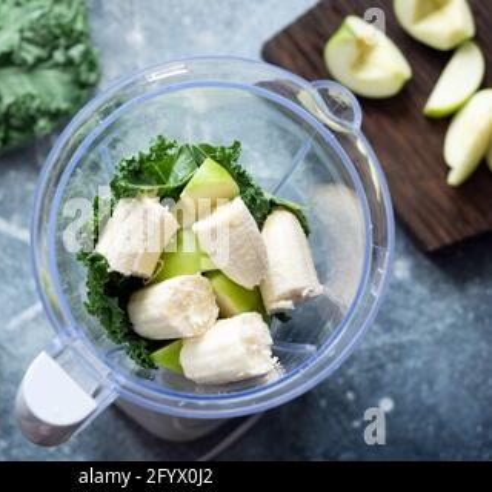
Question: Not the length, the width: how wide is the apple slice at 366,60?
(a) 0.051m
(b) 0.027m
(c) 0.097m
(d) 0.186m
Answer: a

Question: What would a ruler say the banana chunk at 286,263 is, lengthwise?
(a) 0.076m
(b) 0.021m
(c) 0.032m
(d) 0.049m
Answer: d

Question: what depth is the banana chunk at 286,263 at
(a) 0.301m
(b) 0.717m
(c) 1.106m
(d) 0.465m
Answer: b

